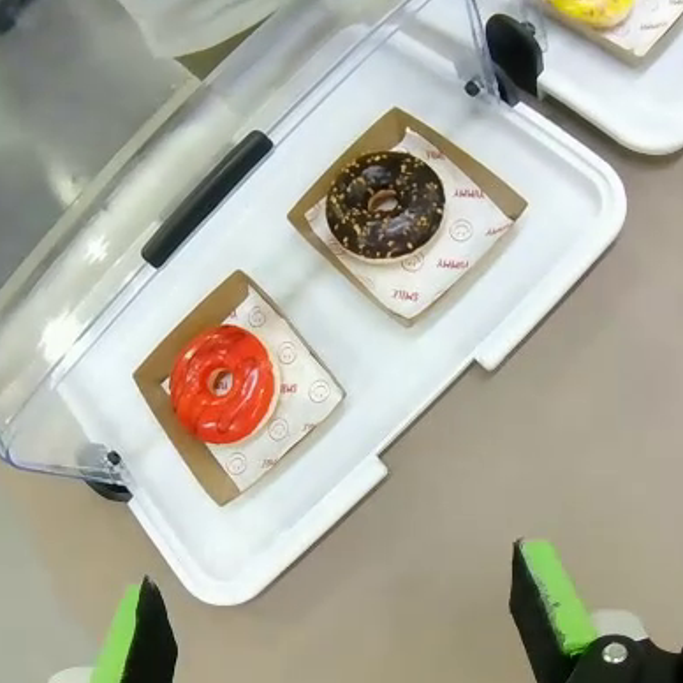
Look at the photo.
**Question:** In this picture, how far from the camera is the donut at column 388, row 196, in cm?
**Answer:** 47.4cm

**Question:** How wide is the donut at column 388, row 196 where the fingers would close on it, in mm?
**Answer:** 91mm

